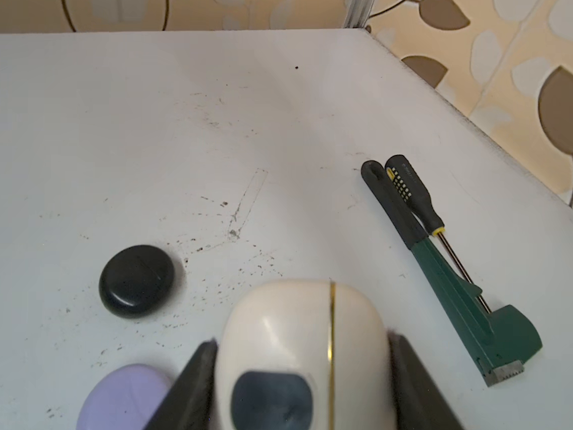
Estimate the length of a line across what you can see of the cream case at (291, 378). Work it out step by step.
Physical size ~ 4.1 cm
Edge pixels: (214, 378), (391, 378)
Size in pixels = 391 - 214 = 177 px
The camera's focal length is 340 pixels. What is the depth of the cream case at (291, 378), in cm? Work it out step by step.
Depth = focal length * physical size / size in pixels = 340 * 4.1 / 177 = 7.9 cm
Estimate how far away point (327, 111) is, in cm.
47.4
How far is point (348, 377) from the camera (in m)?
0.07
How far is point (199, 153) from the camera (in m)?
0.36
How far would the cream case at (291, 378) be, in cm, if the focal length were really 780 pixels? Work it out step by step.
Depth = focal length * physical size / size in pixels = 780 * 4.1 / 177 = 18.1 cm
